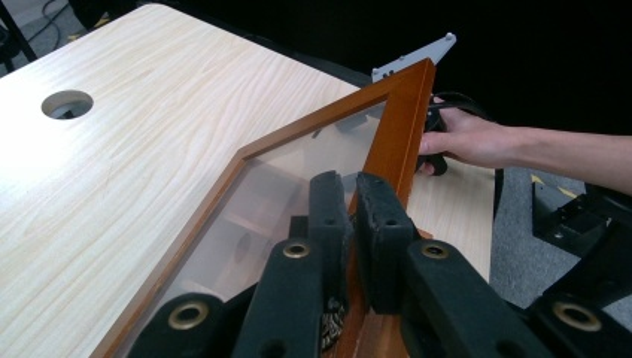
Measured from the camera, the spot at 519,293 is 1107 millimeters away.
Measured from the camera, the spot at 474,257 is 366 millimeters away.
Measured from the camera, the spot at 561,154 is 329 millimeters away.
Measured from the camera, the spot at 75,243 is 288 millimeters away.
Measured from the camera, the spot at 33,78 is 388 millimeters away.
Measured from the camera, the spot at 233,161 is 331 millimeters away.
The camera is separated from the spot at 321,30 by 754 millimeters.
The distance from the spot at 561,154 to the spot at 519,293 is 991 millimeters.
